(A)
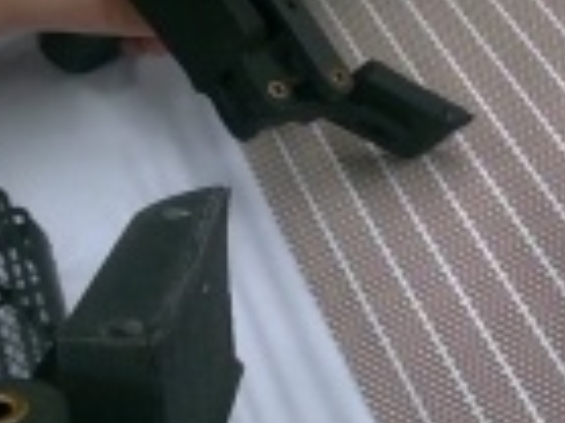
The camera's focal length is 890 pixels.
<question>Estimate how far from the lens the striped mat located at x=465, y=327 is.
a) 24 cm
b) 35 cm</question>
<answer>a) 24 cm</answer>
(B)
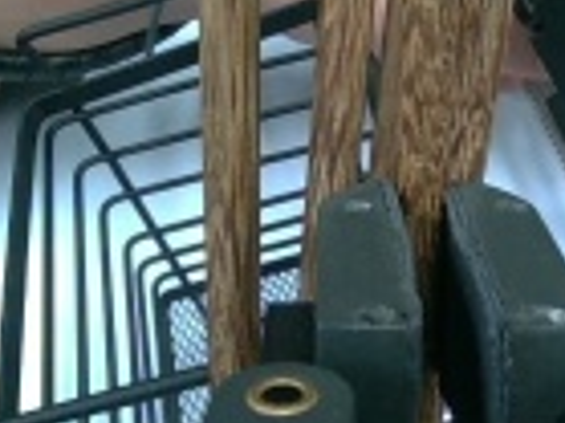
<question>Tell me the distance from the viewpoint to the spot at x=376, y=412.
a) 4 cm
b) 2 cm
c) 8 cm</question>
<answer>c) 8 cm</answer>
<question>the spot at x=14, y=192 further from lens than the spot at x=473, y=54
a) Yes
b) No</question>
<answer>a) Yes</answer>
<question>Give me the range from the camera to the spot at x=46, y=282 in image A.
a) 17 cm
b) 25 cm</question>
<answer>b) 25 cm</answer>
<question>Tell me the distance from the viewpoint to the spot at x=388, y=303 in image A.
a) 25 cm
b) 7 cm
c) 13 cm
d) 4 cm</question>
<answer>a) 25 cm</answer>
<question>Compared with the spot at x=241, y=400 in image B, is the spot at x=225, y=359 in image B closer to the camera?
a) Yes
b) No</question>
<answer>b) No</answer>
